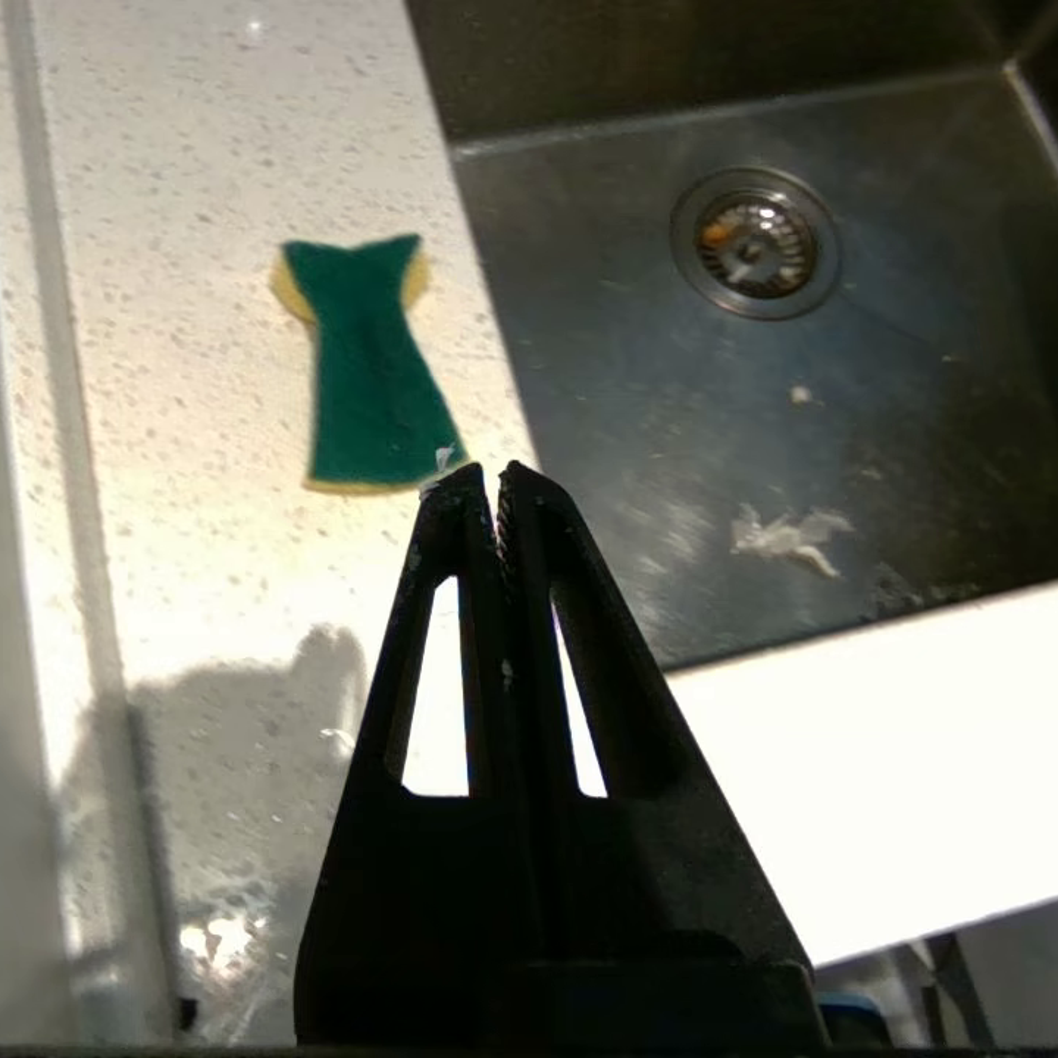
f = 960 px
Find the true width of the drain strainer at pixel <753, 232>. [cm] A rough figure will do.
11 centimeters.
